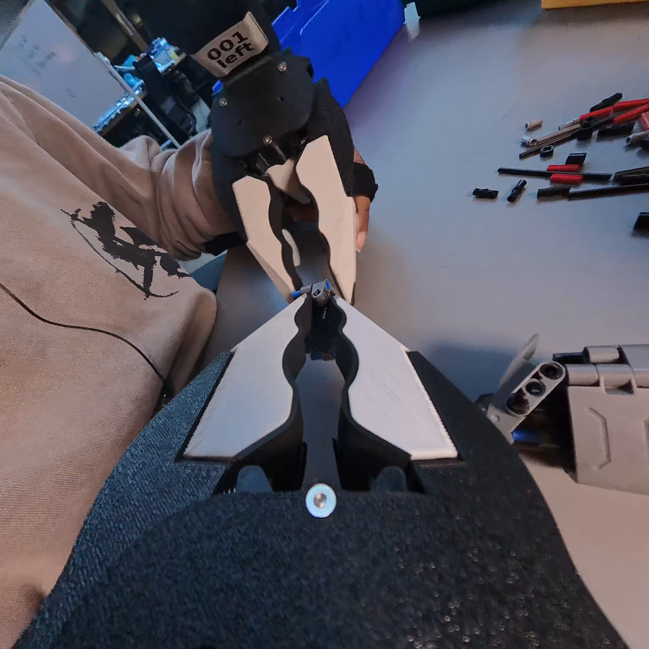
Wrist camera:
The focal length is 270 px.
At what distance from the camera does the point at 524,182 appear?
(1) 38cm (2) 18cm
Answer: 2
distance the point at 619,264 and the point at 619,483
(1) 11cm (2) 4cm (3) 6cm
Answer: 1
What depth would a depth sensor at the camera report for the point at 619,483?
(1) 5cm (2) 16cm (3) 9cm (4) 30cm
Answer: 3
Can you tell how far the point at 619,264 is from the camera?
(1) 7cm (2) 14cm
Answer: 2
So how far away from us is the point at 568,143 in this picture?
(1) 29cm (2) 67cm (3) 44cm (4) 19cm
Answer: 4
